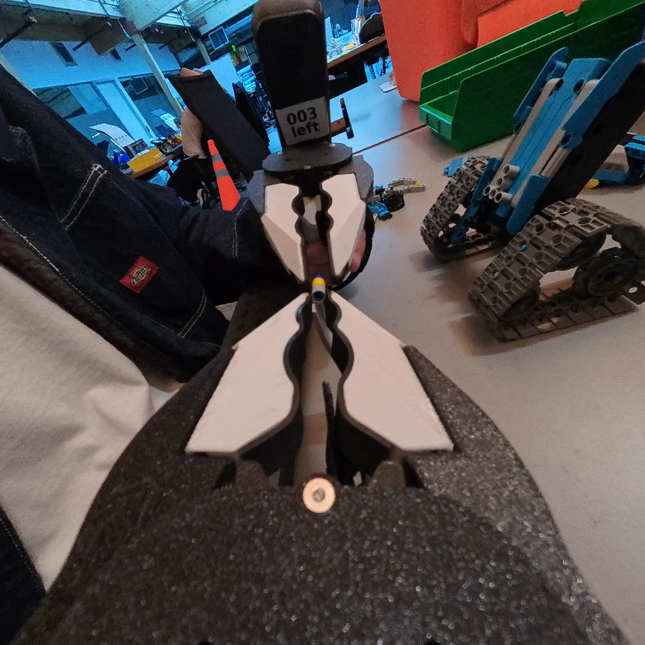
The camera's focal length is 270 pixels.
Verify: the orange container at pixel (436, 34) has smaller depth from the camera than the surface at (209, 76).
yes
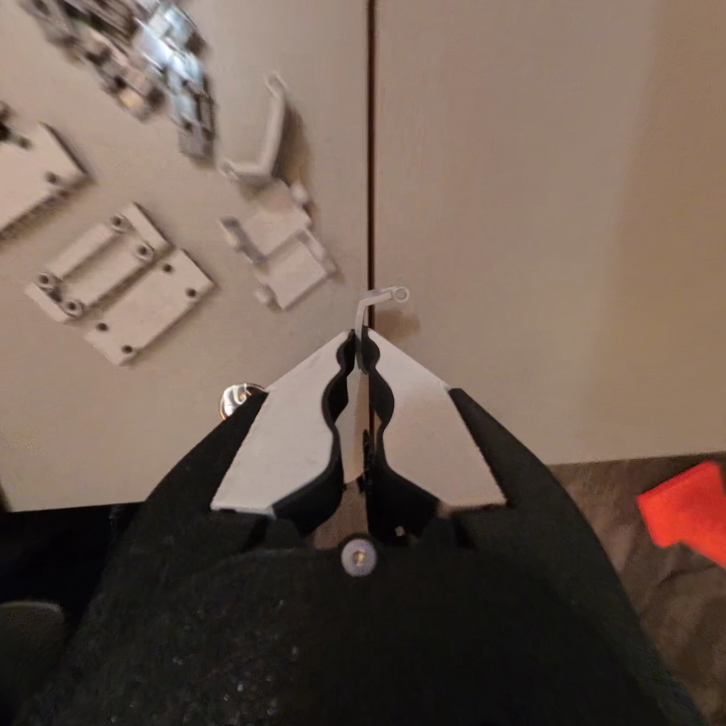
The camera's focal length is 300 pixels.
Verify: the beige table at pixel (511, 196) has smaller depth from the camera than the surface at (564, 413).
yes
